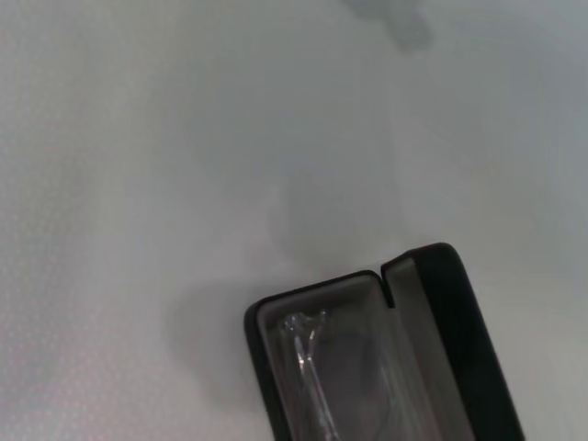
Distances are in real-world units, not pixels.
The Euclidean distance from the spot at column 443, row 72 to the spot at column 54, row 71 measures 20.1 cm.
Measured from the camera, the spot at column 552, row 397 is 28.4 cm away.
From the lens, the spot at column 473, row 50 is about 33.0 cm away.
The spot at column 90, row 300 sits 19.9 cm from the camera.
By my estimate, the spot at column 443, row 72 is 31.3 cm from the camera.
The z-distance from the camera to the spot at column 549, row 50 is 36.5 cm.
